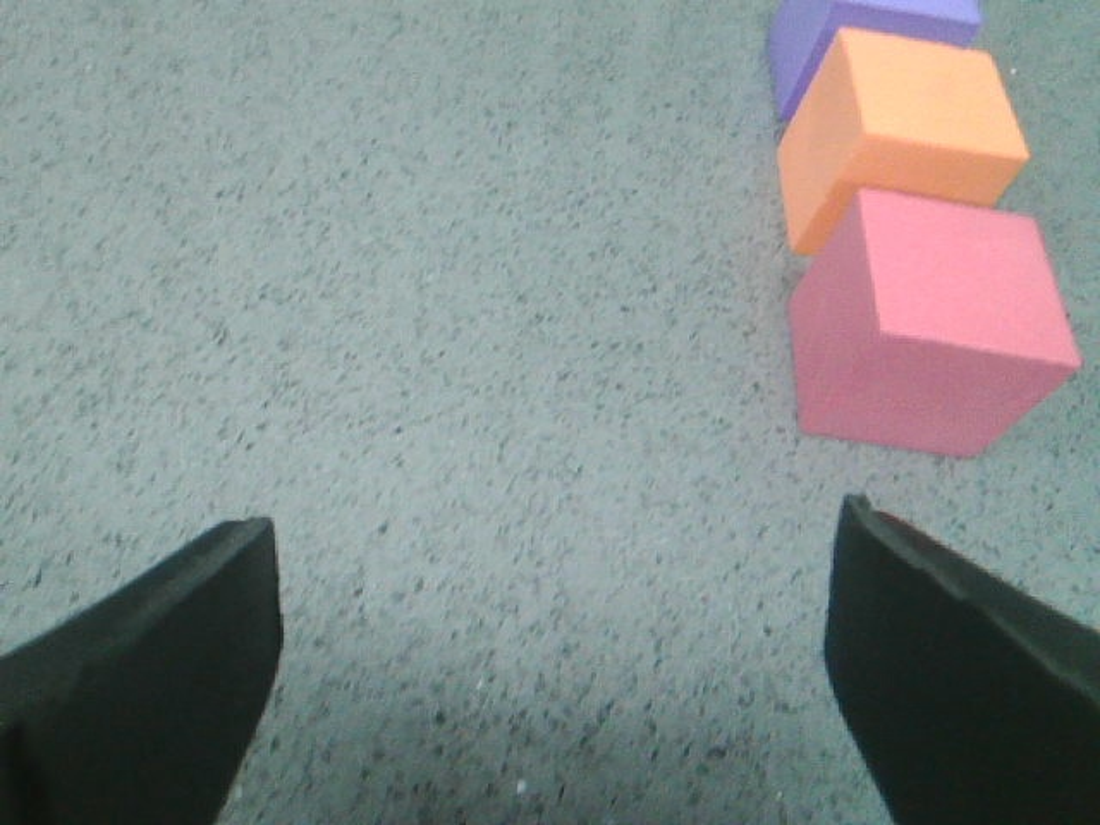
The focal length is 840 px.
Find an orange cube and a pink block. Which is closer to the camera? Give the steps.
Orange cube: pixel (899, 112), depth ≈ 28.6 cm
Pink block: pixel (930, 327), depth ≈ 23.8 cm
Depths: 23.8 < 28.6
Answer: pink block
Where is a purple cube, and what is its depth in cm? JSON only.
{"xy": [803, 26], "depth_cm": 35.6}
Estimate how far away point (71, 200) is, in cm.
28.9
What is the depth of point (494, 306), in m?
0.290
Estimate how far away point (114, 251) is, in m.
0.280
